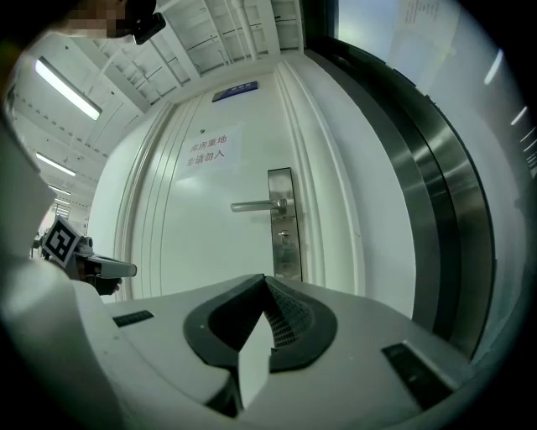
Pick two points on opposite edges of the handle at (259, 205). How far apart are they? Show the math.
Real size ≈ 13.4 cm
Edges: (231, 206), (286, 205)
Apparent size = √((286 - 231)² + (206 - 205)²) = 55 px
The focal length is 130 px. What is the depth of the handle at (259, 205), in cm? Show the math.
Distance from the camera = focal length · real size / apparent size = 130 · 13.4 / 55 = 31.7 cm
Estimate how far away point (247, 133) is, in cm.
45.9
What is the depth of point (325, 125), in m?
0.340
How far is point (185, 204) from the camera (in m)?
0.421
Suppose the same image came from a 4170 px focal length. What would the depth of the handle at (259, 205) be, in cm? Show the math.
Distance from the camera = focal length · real size / apparent size = 4170 · 13.4 / 55 = 1016.0 cm
